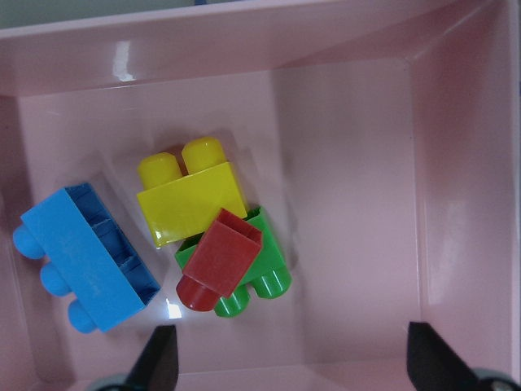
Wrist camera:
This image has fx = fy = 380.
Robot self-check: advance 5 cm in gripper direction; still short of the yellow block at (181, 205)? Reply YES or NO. YES
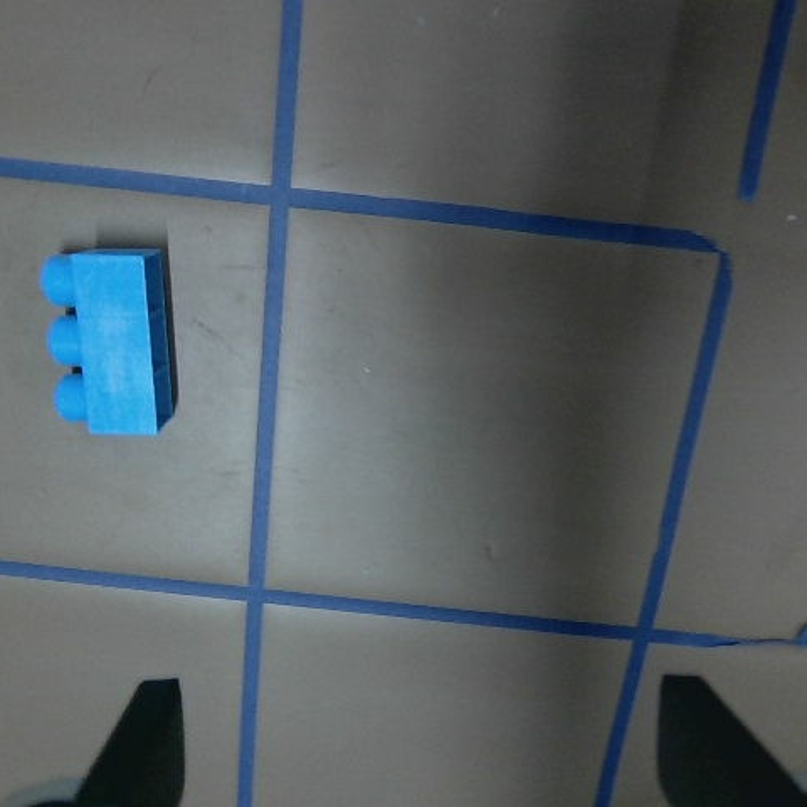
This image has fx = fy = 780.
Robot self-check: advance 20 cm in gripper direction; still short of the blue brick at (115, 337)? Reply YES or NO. YES
